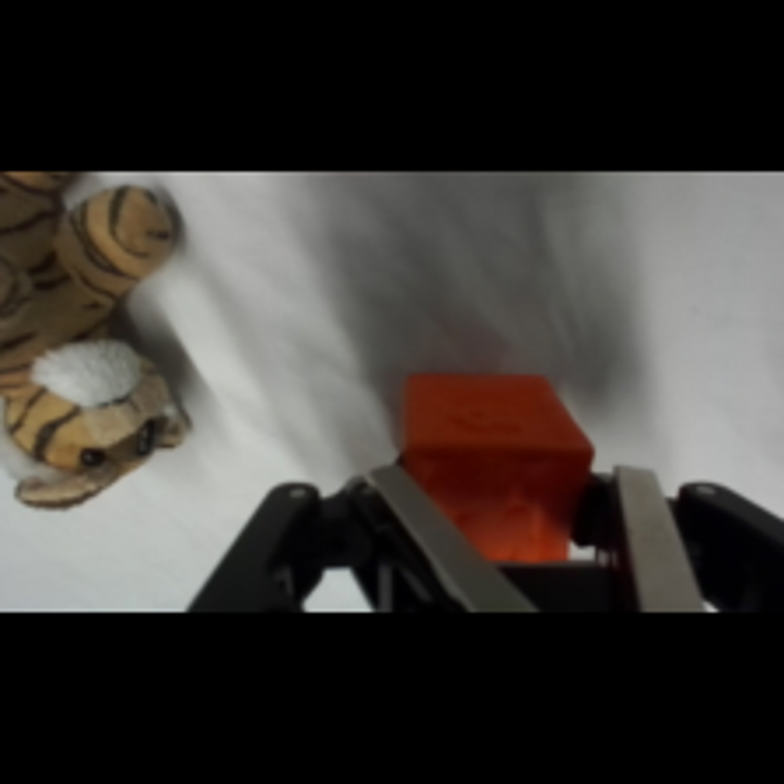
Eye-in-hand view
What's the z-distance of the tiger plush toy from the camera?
Somewhere near 0.137 meters.
